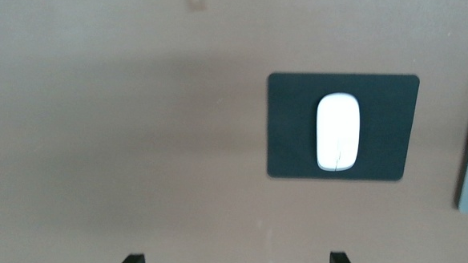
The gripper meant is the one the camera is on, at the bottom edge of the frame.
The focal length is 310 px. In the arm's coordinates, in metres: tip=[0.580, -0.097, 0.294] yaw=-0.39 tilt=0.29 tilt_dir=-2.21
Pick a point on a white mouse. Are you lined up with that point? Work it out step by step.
White mouse: at (339, 108)
Spot straight below the gripper: (266, 107)
Offset right in the picture: about 0.100 m
Offset up in the picture: about 0.000 m
Picture right, in the arm's axes = (cos(yaw), sin(yaw)) = (cos(-0.39), sin(-0.39)) = (0.925, -0.380)
Picture up, in the arm's axes = (-sin(yaw), cos(yaw)) = (0.380, 0.925)
Move = offset right * picture right + offset up * picture up = 0.100 * (0.925, -0.380) + 0.000 * (0.380, 0.925) = (0.093, -0.038) m
New position = tip + move = (0.580, -0.097) + (0.093, -0.038) = (0.673, -0.135) m
Distance to move = sqrt(0.093^2 + (-0.038)^2) = 0.100 m
Lined up (within 0.02 m)? 0.100 >= 0.02, so no
